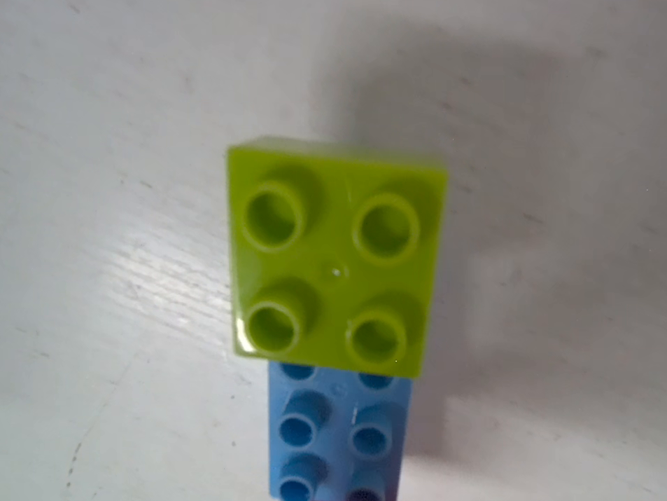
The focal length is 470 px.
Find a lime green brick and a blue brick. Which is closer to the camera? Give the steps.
Lime green brick: at (334, 214), depth ≈ 6.9 cm
Blue brick: at (338, 413), depth ≈ 9.9 cm
Depths: 6.9 < 9.9
Answer: lime green brick
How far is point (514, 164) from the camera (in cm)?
9.9
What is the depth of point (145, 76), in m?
0.097
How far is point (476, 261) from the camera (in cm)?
10.8
